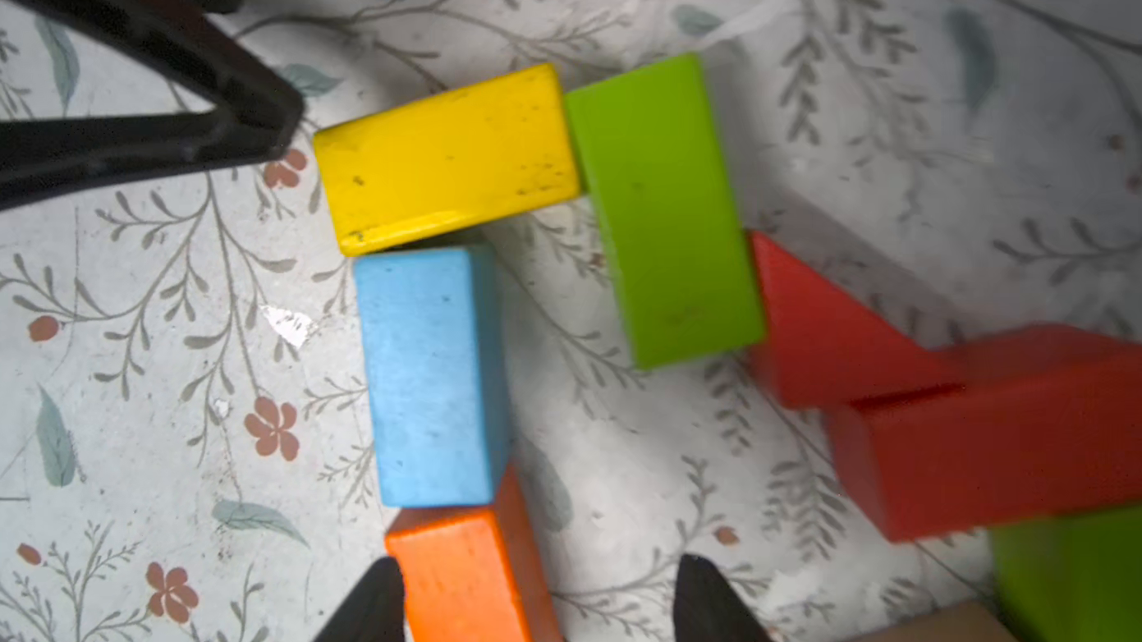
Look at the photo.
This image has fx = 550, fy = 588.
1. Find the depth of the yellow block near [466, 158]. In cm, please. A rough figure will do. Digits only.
12
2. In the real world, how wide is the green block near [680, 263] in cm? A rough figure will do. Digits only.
3
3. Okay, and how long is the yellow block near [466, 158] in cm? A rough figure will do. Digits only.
6
